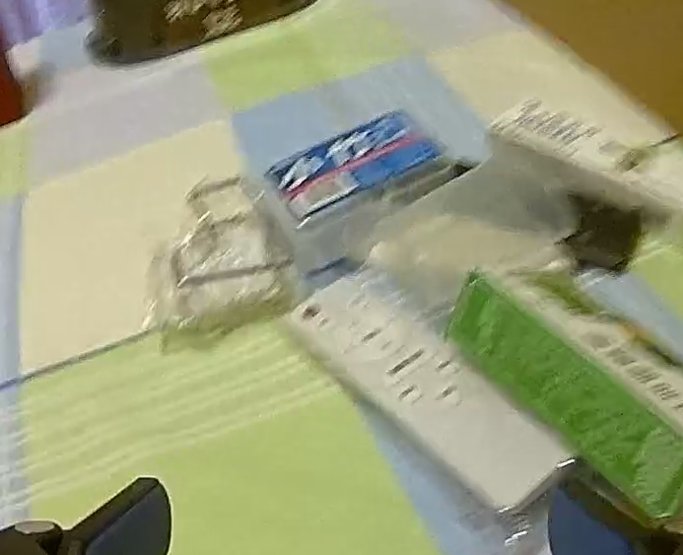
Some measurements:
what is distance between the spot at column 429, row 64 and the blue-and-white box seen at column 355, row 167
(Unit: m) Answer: 0.186 m.
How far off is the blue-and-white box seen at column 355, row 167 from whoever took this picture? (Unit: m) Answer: 0.339 m.
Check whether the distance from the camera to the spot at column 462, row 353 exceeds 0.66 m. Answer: No.
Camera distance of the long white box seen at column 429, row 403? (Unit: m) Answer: 0.268 m.
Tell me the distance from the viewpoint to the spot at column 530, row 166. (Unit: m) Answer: 0.380 m.
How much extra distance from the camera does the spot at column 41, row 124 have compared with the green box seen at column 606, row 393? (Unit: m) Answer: 0.295 m.
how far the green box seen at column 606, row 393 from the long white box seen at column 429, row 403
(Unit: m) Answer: 0.071 m.
